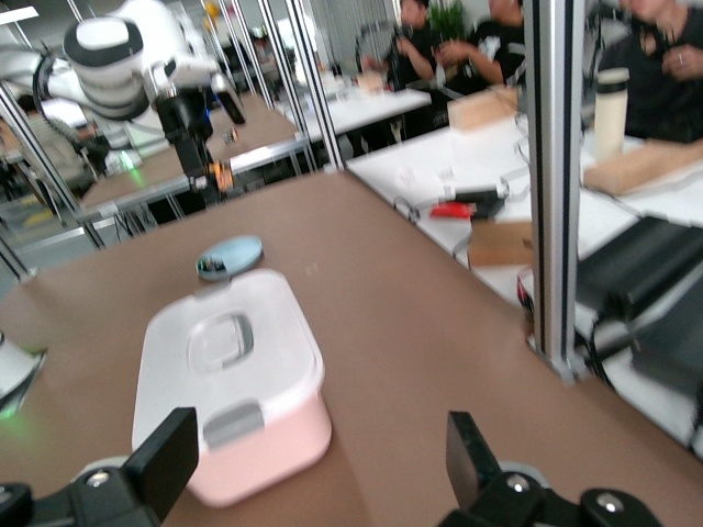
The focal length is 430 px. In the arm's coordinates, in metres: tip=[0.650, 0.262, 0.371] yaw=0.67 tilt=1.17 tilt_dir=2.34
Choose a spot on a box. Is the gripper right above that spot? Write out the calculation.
Box: at (231, 369)
Spot straight below the gripper: below the image
Error right in the image ≈ -0.200 m
Error up in the image ≈ 0.294 m
Image right, in the arm's axes = (cos(yaw), sin(yaw)) = (cos(0.67), sin(0.67)) = (0.784, 0.621)
Image up, in the arm's axes = (-sin(yaw), cos(yaw)) = (-0.621, 0.784)
Move = error right · image right + error up · image up = -0.200 · (0.784, 0.621) + 0.294 · (-0.621, 0.784) = (-0.339, 0.106) m
Goal = tip + move = (0.650, 0.262) + (-0.339, 0.106) = (0.311, 0.368) m
Length of the move = √((-0.339)² + 0.106²) = 0.355 m
Lined up (within 0.02 m)? 0.355 ≥ 0.02, so no
